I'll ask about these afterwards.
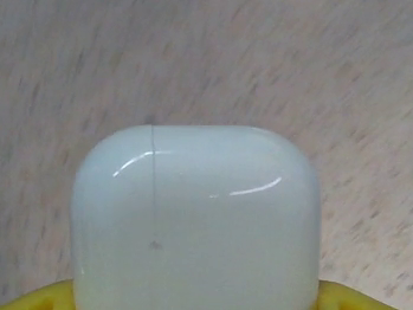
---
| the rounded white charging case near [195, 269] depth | 7.4 centimeters |
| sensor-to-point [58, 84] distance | 24.6 centimeters |
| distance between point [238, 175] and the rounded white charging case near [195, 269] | 1.6 centimeters |
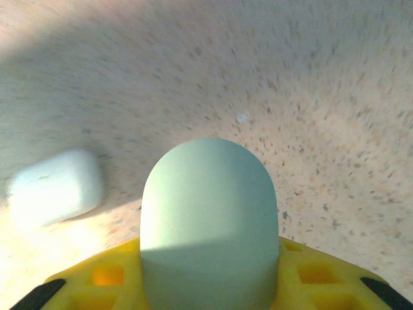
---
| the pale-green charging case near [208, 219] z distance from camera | 7.0 centimeters |
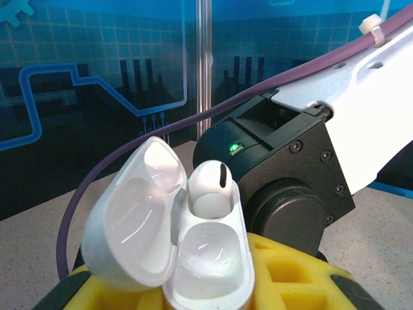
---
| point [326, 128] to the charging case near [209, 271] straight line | 7.9 centimeters |
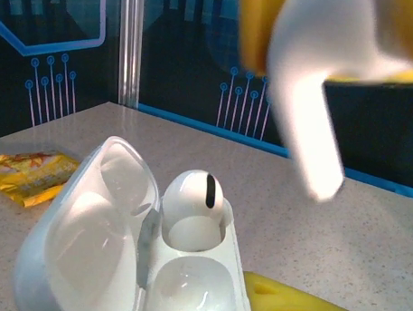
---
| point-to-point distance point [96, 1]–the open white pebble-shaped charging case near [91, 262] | 79.9 centimeters |
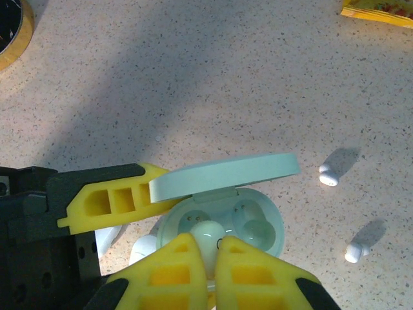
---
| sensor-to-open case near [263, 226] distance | 11.5 centimeters |
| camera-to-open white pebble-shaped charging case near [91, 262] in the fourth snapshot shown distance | 5.7 centimeters |
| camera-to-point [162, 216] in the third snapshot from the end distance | 6.8 centimeters |
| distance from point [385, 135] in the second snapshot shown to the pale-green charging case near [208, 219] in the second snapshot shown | 15.8 centimeters |
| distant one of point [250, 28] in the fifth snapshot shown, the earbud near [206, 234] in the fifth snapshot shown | point [250, 28] in the fifth snapshot shown |
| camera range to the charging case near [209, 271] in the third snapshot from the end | 6.2 centimeters |
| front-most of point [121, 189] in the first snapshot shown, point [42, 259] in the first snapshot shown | point [121, 189] in the first snapshot shown |
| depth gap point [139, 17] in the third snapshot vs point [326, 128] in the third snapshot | 55.7 centimeters |
